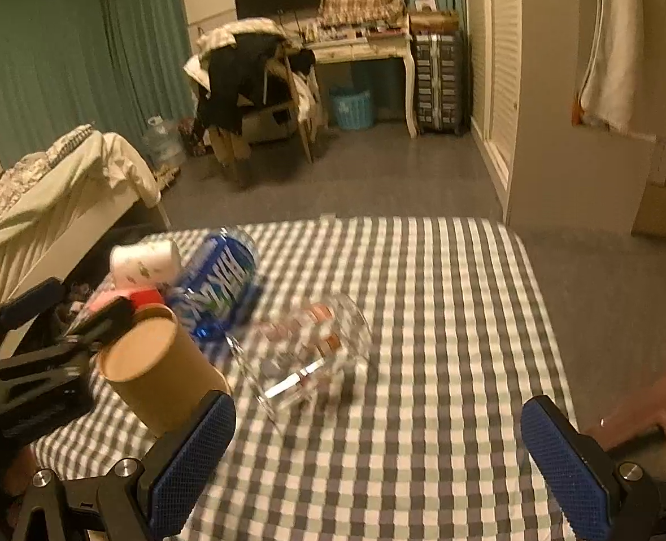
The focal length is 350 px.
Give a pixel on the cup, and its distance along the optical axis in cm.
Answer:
(157,370), 20.0 cm

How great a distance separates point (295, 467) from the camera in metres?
0.214

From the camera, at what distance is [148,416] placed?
0.679 feet

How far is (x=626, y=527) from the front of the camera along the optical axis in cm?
3.4

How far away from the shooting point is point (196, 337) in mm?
321

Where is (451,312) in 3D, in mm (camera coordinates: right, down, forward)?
(107, 37, 303)

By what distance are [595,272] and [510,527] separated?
118.0cm

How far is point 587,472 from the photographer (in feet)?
0.173

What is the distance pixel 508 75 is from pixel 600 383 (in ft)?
4.242

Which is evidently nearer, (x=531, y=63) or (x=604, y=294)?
(x=531, y=63)

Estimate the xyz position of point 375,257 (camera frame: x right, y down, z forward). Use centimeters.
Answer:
(4.7, -1.4, 38.3)

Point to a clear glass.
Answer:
[307, 356]

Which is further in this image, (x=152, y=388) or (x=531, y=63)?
(x=531, y=63)

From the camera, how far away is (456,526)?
161 mm

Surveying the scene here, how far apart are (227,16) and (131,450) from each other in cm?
308.2

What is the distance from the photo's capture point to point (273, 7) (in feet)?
6.846

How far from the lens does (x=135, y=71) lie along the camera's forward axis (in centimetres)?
268.6

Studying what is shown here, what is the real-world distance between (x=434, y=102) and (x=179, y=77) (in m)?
2.348
